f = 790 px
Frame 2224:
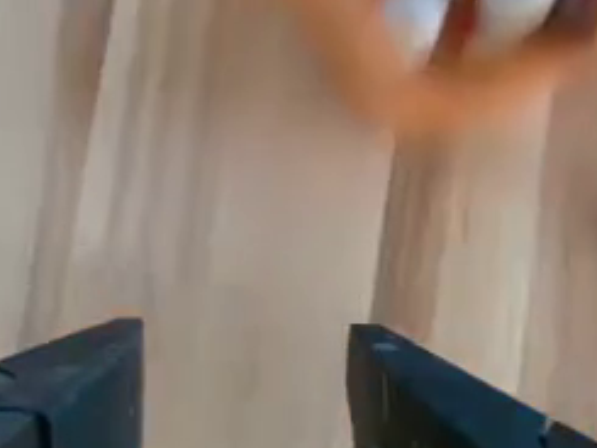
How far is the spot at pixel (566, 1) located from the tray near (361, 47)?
about 56 mm
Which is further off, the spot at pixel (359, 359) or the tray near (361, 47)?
the tray near (361, 47)
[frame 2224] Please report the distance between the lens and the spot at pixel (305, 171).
about 226 mm
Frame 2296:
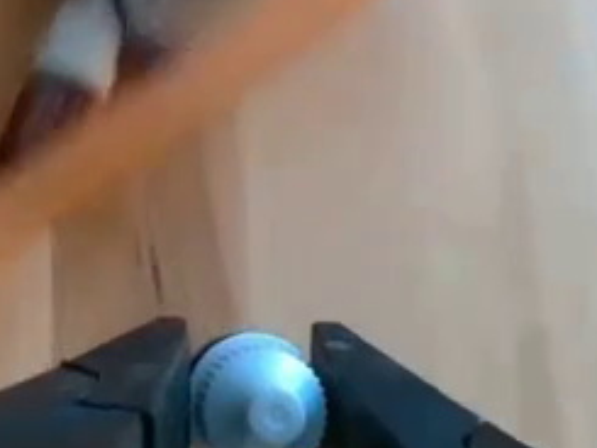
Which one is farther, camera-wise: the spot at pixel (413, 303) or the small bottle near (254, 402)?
the spot at pixel (413, 303)
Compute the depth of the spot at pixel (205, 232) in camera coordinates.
about 167 mm
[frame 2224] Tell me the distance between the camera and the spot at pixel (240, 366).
about 218 mm
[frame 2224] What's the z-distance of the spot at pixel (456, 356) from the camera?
about 227 mm
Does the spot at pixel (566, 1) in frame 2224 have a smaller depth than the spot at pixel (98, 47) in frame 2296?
no
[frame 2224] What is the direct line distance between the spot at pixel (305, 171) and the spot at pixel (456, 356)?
about 66 mm
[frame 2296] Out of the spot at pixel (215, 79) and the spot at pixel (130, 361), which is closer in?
the spot at pixel (130, 361)
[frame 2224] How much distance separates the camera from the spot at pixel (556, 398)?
about 229 mm
